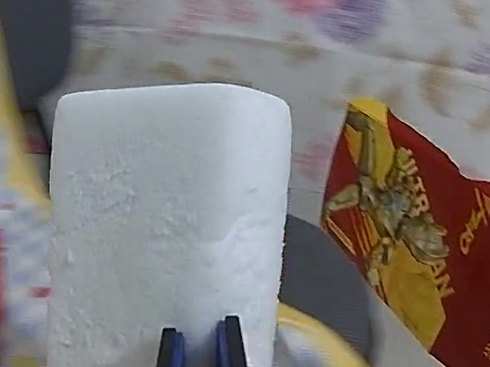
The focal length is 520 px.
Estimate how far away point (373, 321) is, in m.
0.37
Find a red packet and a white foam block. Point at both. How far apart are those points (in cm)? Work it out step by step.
Red packet: pixel (429, 236), depth ≈ 21.5 cm
White foam block: pixel (167, 183), depth ≈ 13.0 cm
Difference across the image ≈ 11.2 cm
Depth difference = 21.5 − 13.0 = 8.5 cm
Straight-line distance = √(difference across the image² + depth difference²) = √(11.2² + 8.5²) = 14.1 cm
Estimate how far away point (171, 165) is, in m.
0.13
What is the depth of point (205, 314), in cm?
12.7
